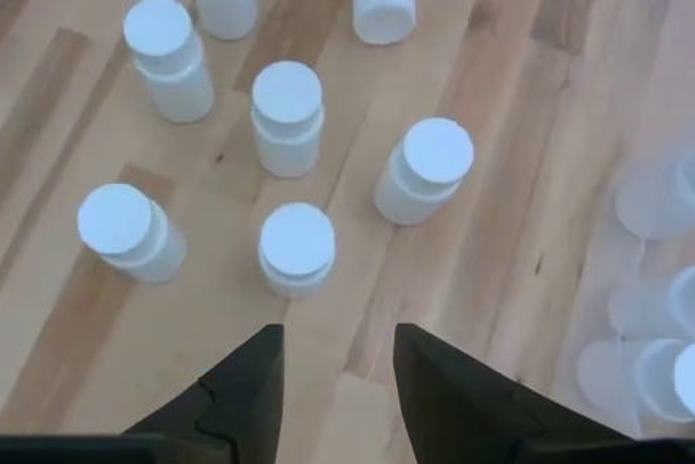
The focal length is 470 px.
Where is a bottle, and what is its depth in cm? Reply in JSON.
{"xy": [161, 38], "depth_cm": 24.4}
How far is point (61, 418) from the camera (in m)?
0.270
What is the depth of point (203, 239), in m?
0.294
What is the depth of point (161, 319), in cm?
28.3
